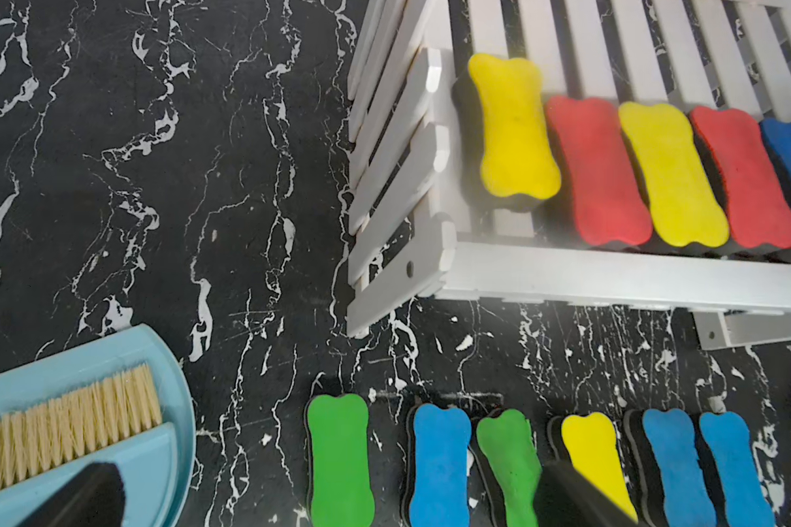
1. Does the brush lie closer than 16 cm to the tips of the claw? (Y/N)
N.
